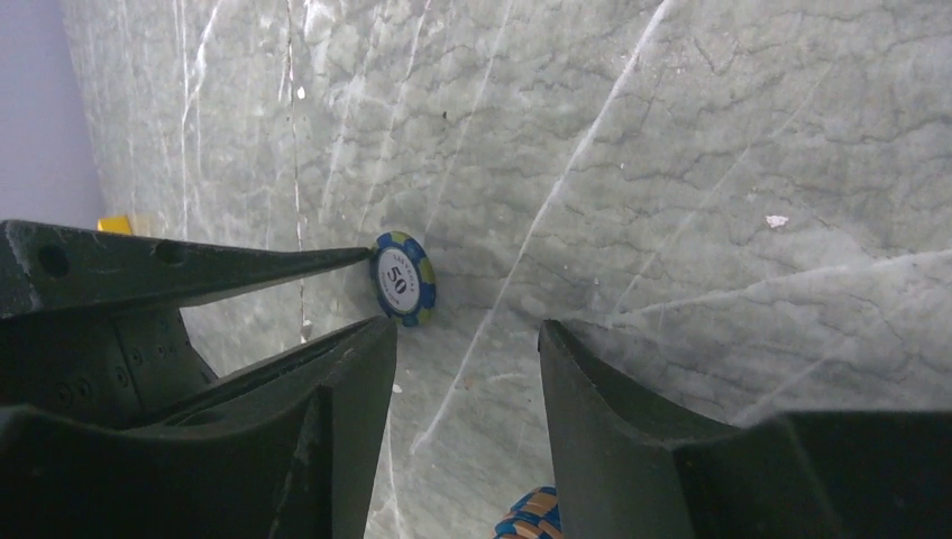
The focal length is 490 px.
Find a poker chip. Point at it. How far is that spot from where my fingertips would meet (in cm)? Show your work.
Where the fingertips would meet: at (466, 328), depth ~ 14.9 cm
Poker chip: at (401, 268), depth ~ 19.8 cm
Ahead = object depth - fingertip depth = 19.8 - 14.9 = 4.9 cm
Right of the fingertips ~ -2.8 cm
Down from the fingertips ~ -1.8 cm
Total distance = sqrt(ahead**2 + right**2 + down**2) = sqrt(4.9**2 + (-2.8)**2 + (-1.8)**2) = 5.9 cm
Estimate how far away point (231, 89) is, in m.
0.27
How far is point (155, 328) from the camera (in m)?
0.17
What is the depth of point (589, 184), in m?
0.13
